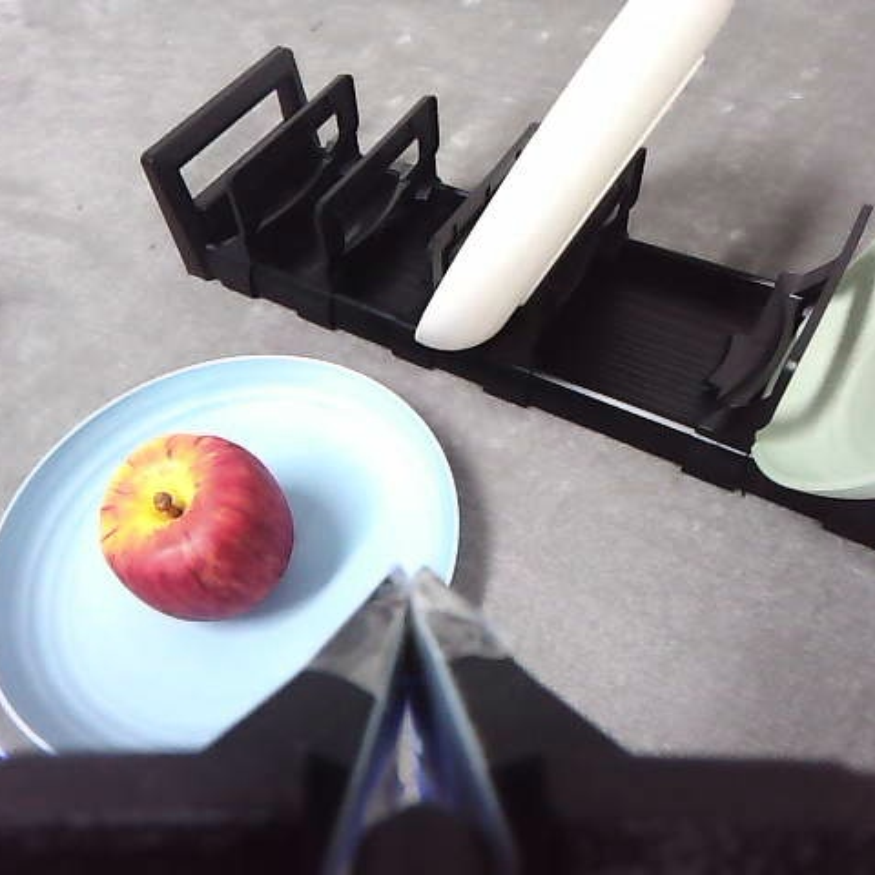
Operator: Estimate the apple's real width, not how big it looks in the image. In centimetres, please. Roughly is fine.
Robot: It's about 7 cm across.
Operator: Which one is closer up, the blue plate or the apple?
Robot: Looks like the apple.
